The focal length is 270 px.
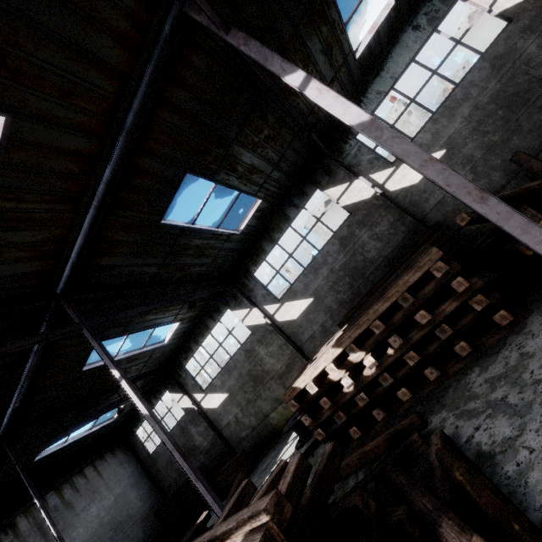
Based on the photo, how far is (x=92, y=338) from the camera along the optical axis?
24.9ft

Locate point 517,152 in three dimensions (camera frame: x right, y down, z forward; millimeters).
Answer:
(6362, -3077, 7008)

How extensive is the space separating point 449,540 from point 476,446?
1.84 meters

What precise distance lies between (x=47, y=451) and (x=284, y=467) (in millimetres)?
18586

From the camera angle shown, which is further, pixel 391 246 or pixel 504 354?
pixel 391 246

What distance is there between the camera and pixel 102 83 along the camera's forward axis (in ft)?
17.1

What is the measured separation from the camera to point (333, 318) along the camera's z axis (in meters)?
12.8

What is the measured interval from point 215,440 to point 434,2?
2351 cm

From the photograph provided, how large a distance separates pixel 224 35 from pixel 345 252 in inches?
360

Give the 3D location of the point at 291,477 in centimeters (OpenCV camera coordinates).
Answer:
(26, 262, 344)

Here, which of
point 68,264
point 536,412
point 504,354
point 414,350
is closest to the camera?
point 536,412

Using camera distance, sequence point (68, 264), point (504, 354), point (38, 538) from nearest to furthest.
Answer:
point (504, 354) < point (68, 264) < point (38, 538)

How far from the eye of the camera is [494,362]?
189 inches

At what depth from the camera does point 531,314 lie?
4.98 meters

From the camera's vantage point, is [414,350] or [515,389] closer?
[515,389]

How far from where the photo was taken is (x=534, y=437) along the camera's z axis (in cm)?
315

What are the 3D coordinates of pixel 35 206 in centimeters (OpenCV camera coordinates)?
(-507, -139, 583)

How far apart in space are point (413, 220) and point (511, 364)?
7.74 m

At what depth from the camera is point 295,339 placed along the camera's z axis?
543 inches

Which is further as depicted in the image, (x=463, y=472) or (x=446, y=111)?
(x=446, y=111)

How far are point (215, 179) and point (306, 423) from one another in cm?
790

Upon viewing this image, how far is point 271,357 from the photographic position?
14.5 metres

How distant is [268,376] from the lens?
1470 centimetres
